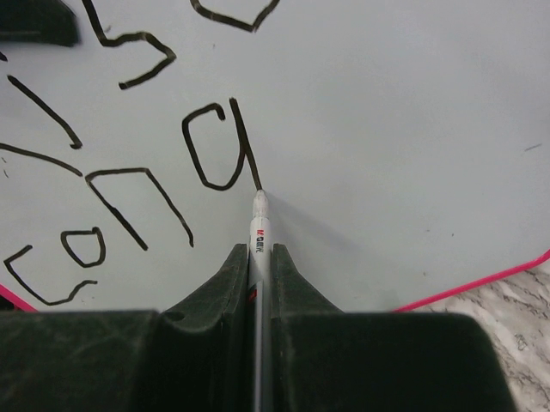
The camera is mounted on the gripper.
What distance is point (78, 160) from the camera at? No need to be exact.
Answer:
7 inches
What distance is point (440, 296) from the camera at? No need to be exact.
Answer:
10 inches
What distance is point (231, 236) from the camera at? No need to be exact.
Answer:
8 inches
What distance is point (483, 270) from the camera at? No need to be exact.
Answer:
9 inches
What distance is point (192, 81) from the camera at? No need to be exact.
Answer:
6 inches
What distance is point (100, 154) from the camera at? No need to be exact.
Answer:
7 inches
